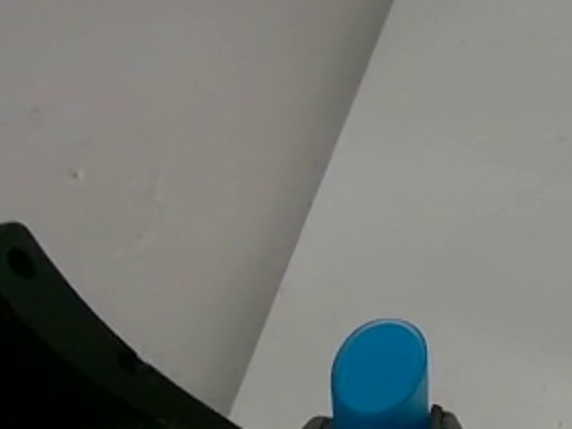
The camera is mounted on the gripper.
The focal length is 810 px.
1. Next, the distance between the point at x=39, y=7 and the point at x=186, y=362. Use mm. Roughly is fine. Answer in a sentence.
The estimated distance from the point at x=186, y=362 to the point at x=39, y=7 is 288 mm.
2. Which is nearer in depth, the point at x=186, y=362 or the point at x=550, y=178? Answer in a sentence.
Of the point at x=186, y=362 and the point at x=550, y=178, the shallower in depth is the point at x=550, y=178.
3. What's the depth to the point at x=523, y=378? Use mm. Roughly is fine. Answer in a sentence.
The camera's distance to the point at x=523, y=378 comes out to 417 mm.
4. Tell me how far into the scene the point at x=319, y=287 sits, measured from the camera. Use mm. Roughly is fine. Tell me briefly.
The point at x=319, y=287 is at a depth of 622 mm.
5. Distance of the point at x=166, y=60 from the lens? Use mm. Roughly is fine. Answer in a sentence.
Measured from the camera, the point at x=166, y=60 is 652 mm away.
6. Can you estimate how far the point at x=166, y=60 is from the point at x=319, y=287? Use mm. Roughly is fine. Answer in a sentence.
In the real scene, the point at x=319, y=287 and the point at x=166, y=60 are separated by 206 mm, point to point.
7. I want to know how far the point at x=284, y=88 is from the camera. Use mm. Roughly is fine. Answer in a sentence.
The z-distance from the camera to the point at x=284, y=88 is 694 mm.
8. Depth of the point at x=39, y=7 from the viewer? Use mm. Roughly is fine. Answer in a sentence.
From the lens, the point at x=39, y=7 is about 613 mm away.
